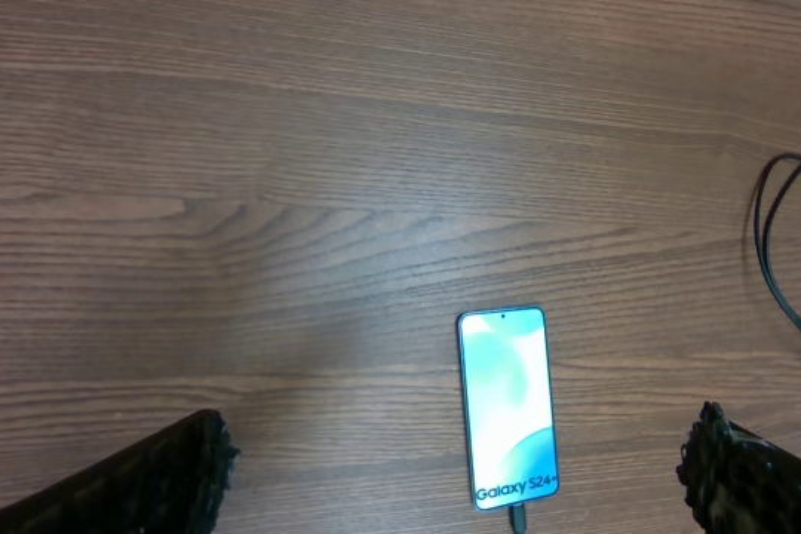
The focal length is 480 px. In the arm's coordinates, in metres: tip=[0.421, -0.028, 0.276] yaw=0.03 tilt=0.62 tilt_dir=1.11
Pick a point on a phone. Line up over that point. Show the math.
Phone: pixel (503, 340)
Where the gripper would land: (344, 341)
Offset right in the image ≈ 0.126 m
Offset up in the image ≈ 0.000 m
Image right, in the arm's axes = (cos(yaw), sin(yaw)) = (cos(0.03), sin(0.03)) = (1.000, 0.030)
Image up, in the arm's axes = (-sin(yaw), cos(yaw)) = (-0.030, 1.000)
Move = offset right × image right + offset up × image up = 0.126 × (1.000, 0.030) + 0.000 × (-0.030, 1.000) = (0.126, 0.004) m
Target = tip + move = (0.421, -0.028) + (0.126, 0.004) = (0.547, -0.024) m
Distance to move = √(0.126² + 0.004²) = 0.126 m
Lined up already (within 0.02 m)? 0.126 ≥ 0.02, so no
